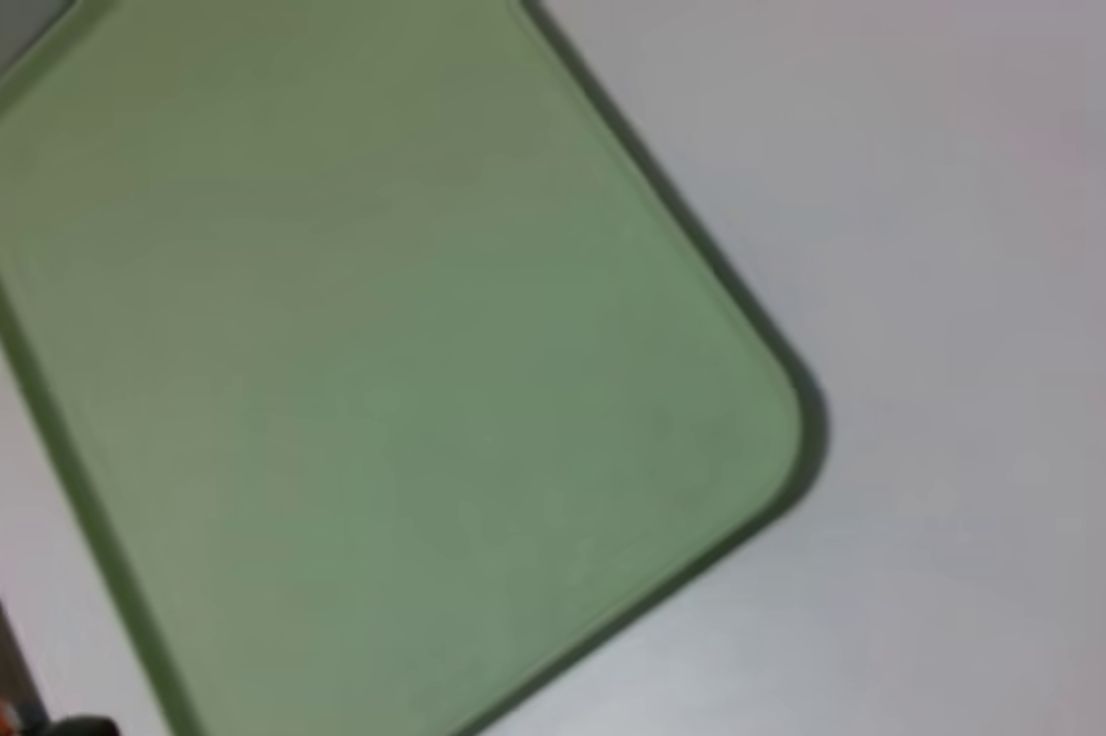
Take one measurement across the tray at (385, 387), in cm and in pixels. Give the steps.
True size: about 27.1 cm
Edges: (75, 512), (618, 121)
Size in pixels = sqrt((618 - 75)^2 + (512 - 121)^2) = 669 px
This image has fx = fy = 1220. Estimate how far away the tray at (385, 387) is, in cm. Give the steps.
Depth = focal length * true size / size in pixels = 1220 * 27.1 / 669 = 49.4 cm
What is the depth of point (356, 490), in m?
0.465
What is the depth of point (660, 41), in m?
0.449
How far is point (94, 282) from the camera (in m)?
0.531
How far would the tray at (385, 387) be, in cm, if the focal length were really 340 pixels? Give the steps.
Depth = focal length * true size / size in pixels = 340 * 27.1 / 669 = 13.8 cm
